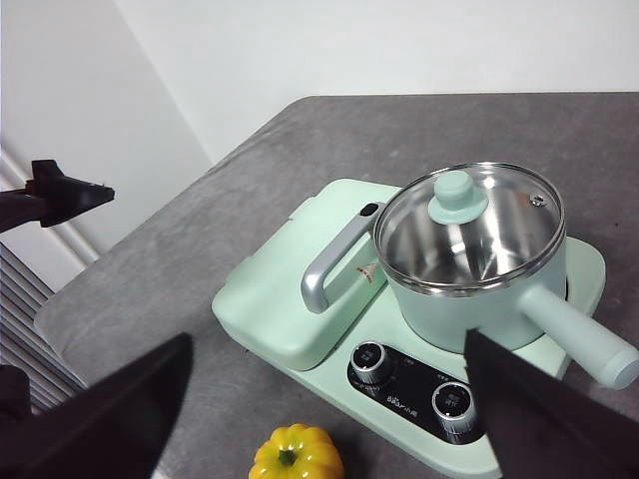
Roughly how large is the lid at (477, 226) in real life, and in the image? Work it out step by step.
True size ≈ 15.1 cm
Edge pixels: (377, 252), (562, 205)
Size in pixels = √((562 - 377)² + (252 - 205)²) = 191 px
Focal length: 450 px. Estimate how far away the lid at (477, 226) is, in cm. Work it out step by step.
Depth = focal length × true size / size in pixels = 450 × 15.1 / 191 = 35.6 cm
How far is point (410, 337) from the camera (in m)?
0.429
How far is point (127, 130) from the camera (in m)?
1.450
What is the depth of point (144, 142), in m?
1.493
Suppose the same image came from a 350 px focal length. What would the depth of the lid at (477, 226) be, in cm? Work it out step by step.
Depth = focal length × true size / size in pixels = 350 × 15.1 / 191 = 27.7 cm
